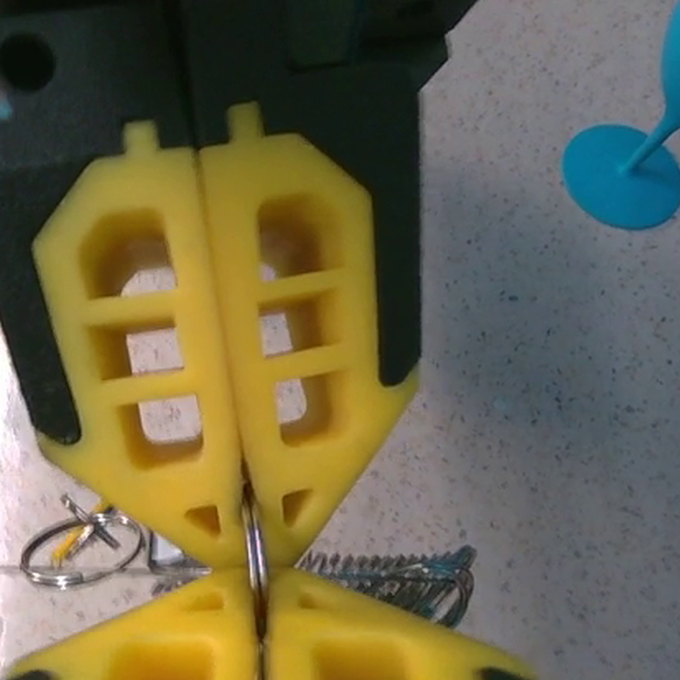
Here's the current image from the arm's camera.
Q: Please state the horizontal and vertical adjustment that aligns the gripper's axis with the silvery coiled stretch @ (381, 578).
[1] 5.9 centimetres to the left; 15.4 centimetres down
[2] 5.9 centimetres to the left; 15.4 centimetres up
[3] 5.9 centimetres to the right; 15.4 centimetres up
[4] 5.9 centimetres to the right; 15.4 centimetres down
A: 4
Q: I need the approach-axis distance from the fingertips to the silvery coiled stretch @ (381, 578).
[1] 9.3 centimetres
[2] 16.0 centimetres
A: 2
